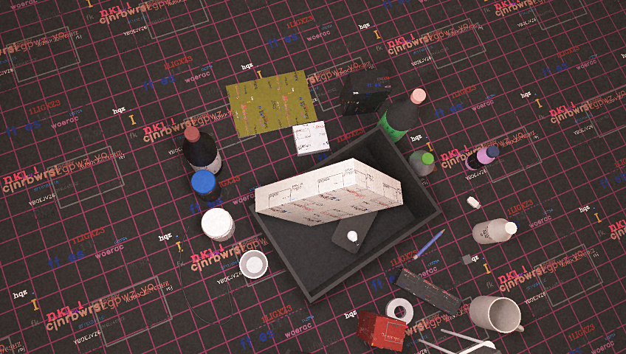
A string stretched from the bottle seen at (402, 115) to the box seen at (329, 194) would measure 1.0 ft.
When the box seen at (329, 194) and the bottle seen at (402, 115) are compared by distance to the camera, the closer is the box.
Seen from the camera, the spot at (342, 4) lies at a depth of 4.7 ft.
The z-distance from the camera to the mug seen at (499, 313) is 4.2 ft.
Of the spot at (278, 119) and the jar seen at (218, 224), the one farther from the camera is the spot at (278, 119).
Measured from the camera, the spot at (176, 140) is 4.2 ft away.
